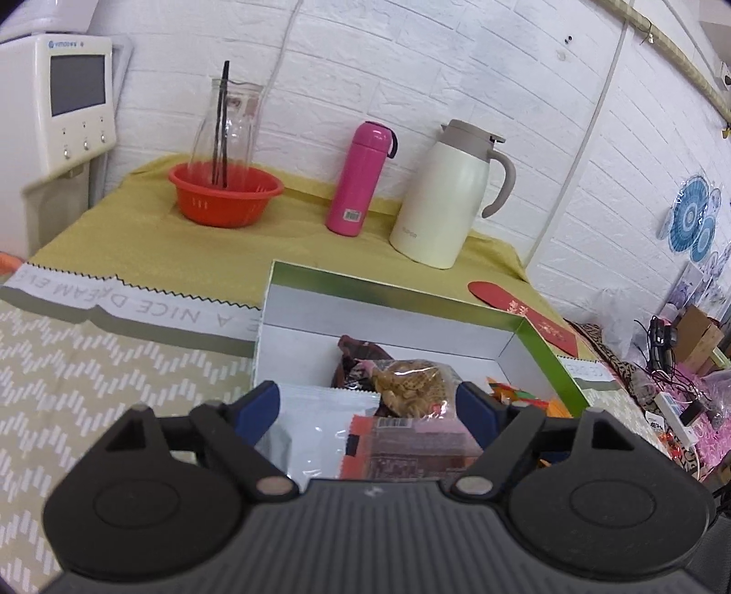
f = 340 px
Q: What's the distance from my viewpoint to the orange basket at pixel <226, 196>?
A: 0.393 m
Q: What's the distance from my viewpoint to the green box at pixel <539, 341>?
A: 0.333 m
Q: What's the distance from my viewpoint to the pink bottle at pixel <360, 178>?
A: 0.532 m
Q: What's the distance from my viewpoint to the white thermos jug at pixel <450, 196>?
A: 0.537 m
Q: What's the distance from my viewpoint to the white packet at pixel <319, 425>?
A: 0.191 m
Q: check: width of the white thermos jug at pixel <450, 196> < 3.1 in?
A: no
